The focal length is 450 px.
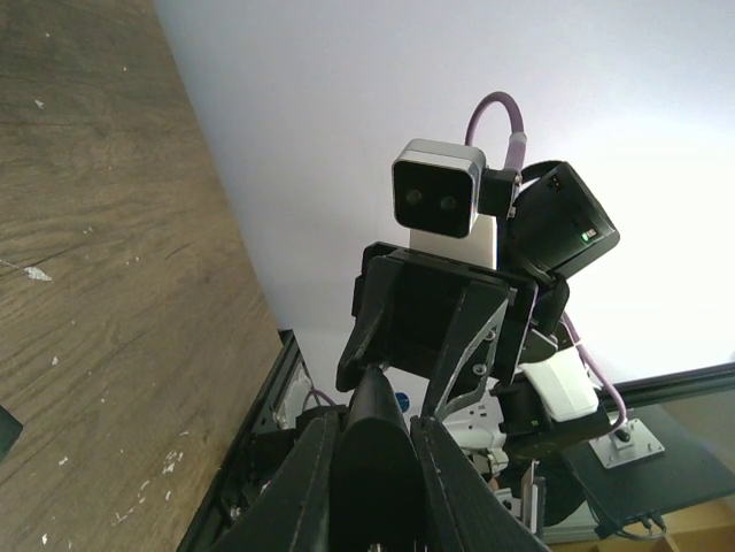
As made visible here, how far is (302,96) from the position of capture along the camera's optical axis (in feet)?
2.429

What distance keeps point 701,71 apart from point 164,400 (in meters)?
0.906

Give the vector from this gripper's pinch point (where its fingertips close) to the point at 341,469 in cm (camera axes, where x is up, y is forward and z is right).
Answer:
(0.5, -2.4, -0.5)

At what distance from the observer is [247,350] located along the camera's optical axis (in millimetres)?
693

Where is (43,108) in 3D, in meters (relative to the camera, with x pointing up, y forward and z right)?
(0.158, 0.410, -0.303)

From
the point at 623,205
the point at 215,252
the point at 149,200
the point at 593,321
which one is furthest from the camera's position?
the point at 593,321

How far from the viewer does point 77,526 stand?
34.4cm

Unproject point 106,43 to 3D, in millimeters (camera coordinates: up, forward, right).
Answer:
(279, 525, -314)

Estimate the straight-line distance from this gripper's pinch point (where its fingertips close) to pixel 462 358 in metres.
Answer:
0.110

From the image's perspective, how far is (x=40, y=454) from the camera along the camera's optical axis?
12.93 inches

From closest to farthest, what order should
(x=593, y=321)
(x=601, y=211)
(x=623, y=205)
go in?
(x=601, y=211) < (x=623, y=205) < (x=593, y=321)

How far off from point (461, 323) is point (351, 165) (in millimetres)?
611

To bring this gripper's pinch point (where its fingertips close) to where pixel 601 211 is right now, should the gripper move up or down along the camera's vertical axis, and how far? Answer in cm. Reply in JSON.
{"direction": "up", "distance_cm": 7.8}

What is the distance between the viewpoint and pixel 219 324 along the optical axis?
0.628 m

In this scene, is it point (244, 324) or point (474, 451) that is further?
point (244, 324)

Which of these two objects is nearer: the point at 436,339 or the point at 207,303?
the point at 436,339

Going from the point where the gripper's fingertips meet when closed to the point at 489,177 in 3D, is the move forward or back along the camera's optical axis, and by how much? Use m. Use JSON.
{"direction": "forward", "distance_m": 0.125}

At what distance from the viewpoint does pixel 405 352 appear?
263 millimetres

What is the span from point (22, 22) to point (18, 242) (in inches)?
8.63

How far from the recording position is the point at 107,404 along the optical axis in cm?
39.9

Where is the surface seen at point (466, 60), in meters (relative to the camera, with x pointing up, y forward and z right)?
(0.350, 0.713, 0.151)

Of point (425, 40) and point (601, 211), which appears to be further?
point (425, 40)

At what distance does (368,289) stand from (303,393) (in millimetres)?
686

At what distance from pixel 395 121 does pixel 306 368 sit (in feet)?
1.646

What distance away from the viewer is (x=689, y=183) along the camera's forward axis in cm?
77.1

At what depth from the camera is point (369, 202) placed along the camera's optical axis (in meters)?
0.798

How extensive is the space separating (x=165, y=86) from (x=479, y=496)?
2.378 feet
